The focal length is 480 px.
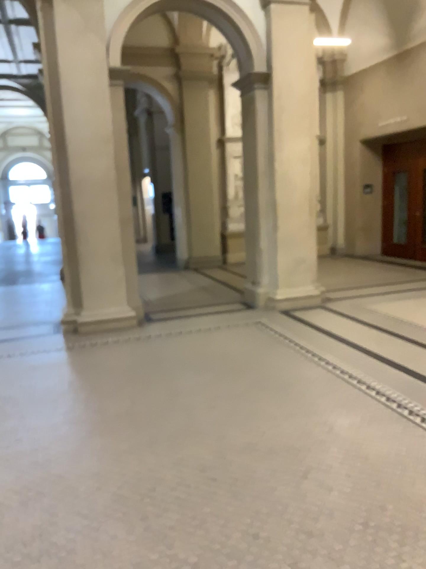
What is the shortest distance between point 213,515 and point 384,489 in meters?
0.92

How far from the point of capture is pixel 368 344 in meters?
4.86

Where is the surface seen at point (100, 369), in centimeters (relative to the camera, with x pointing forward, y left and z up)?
(456, 106, -86)

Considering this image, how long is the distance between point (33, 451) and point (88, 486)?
24.5 inches

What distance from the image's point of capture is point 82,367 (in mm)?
4641

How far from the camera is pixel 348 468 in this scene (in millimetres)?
2750

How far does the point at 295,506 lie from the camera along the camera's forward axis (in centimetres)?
244

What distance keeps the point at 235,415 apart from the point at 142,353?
5.64ft

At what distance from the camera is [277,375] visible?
4215 mm

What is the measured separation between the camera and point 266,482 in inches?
105

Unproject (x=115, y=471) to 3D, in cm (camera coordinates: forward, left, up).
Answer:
(283, 57, -113)

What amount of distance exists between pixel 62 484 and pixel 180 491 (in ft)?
2.23

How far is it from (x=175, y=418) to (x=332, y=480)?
4.14 ft

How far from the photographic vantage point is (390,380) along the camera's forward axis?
397 cm

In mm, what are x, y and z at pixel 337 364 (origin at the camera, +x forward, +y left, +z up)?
(4387, -1141, -785)

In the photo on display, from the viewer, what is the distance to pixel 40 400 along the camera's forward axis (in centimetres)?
391

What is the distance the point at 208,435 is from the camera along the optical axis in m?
3.22
